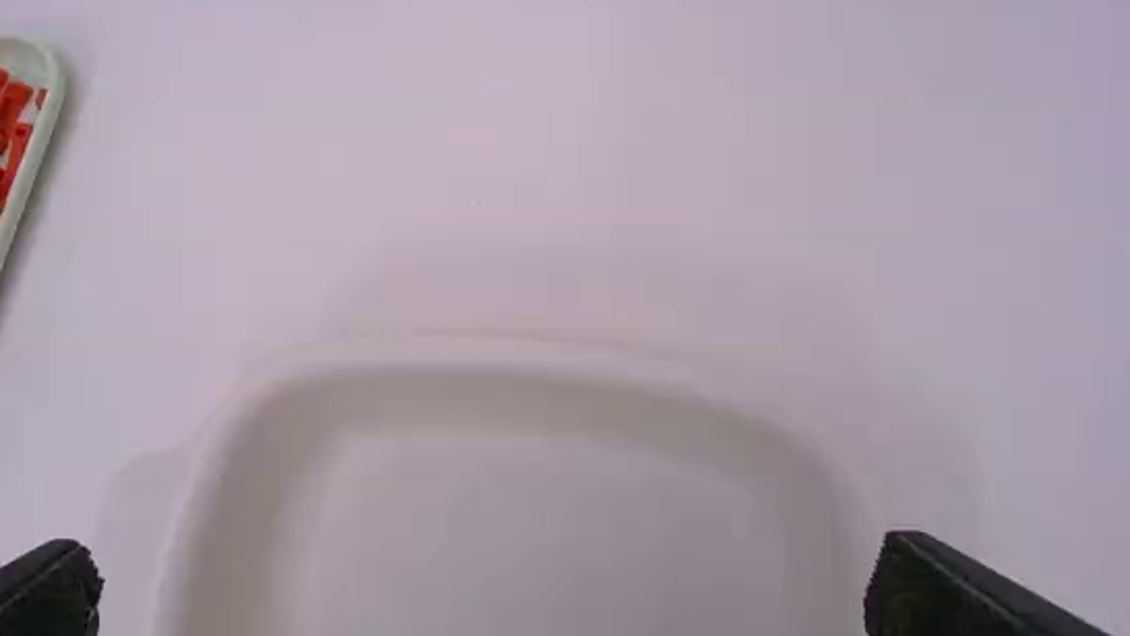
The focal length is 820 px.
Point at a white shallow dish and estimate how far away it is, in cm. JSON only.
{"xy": [648, 612], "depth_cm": 23.4}
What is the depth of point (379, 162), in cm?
31.1
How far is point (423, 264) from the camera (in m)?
0.29
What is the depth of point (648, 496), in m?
0.25
